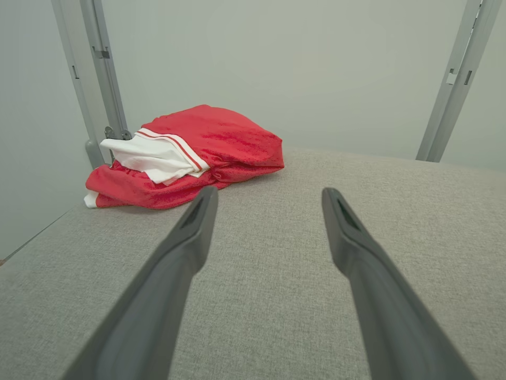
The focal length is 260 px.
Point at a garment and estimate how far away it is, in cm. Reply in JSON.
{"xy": [202, 146], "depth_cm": 34.3}
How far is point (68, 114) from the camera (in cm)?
70.1
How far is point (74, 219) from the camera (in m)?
0.313
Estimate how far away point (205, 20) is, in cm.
68.9
